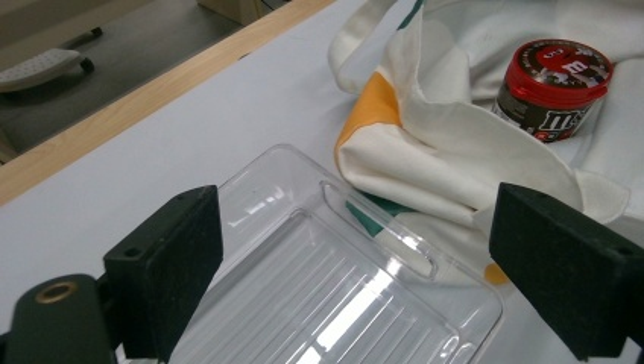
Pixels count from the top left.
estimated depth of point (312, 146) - 31 cm
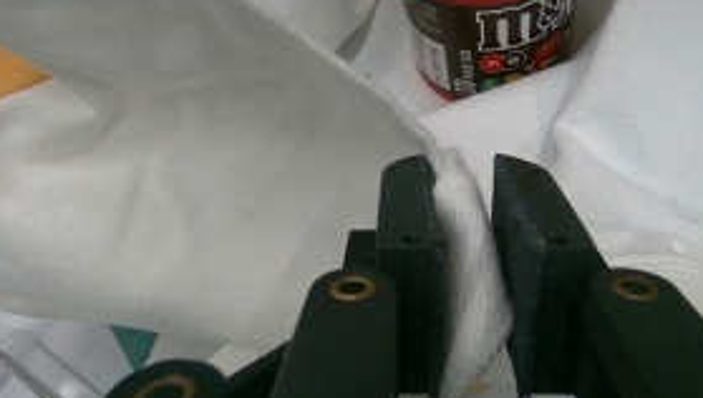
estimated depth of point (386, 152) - 12 cm
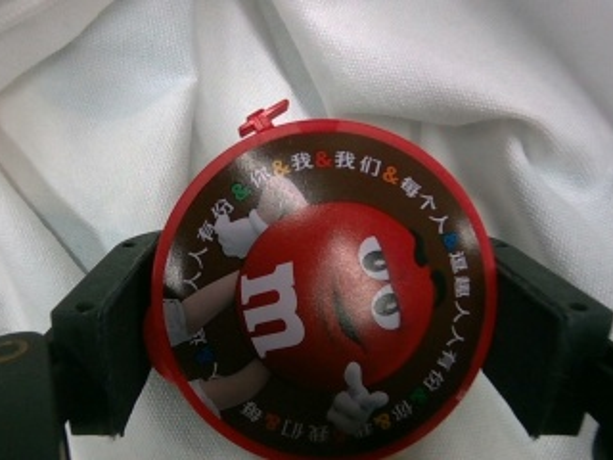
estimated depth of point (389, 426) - 8 cm
